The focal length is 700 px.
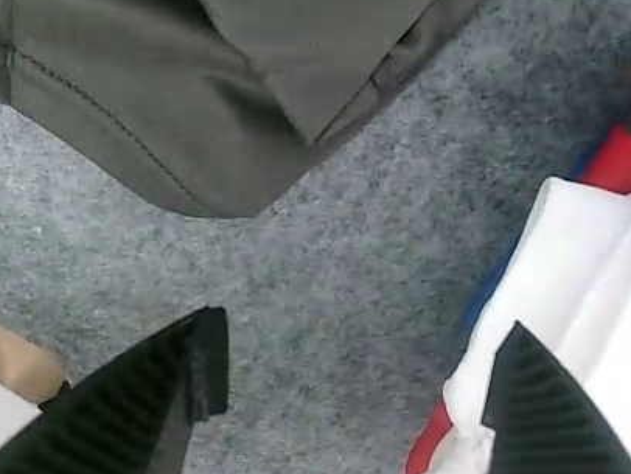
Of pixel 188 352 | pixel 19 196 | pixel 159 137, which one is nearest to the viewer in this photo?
pixel 188 352

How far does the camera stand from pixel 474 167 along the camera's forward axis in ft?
0.66

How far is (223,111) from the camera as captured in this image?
178mm

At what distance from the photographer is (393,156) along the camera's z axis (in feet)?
0.66

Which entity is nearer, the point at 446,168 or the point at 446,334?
the point at 446,168

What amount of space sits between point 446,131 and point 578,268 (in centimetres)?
5.7

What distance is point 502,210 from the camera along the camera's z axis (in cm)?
20.9

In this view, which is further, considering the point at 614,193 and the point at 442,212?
the point at 442,212

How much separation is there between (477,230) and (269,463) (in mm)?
108

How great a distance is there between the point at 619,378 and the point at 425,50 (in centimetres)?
8.6

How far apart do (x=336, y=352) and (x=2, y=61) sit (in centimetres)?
13.3

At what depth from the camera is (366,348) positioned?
0.762ft

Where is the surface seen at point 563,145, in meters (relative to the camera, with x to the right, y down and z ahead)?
(0.069, -0.026, 0.199)

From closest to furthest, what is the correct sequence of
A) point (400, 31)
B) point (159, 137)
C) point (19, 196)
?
point (400, 31) < point (159, 137) < point (19, 196)

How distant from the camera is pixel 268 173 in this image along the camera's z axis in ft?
0.59

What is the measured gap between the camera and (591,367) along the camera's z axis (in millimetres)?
157

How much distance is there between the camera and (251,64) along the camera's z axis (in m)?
0.17

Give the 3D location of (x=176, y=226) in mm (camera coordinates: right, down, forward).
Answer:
(-43, -3, 212)

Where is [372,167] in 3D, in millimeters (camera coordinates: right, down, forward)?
(16, -20, 203)

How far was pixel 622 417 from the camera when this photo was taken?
162mm

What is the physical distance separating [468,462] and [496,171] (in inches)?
3.13

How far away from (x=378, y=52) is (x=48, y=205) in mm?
111
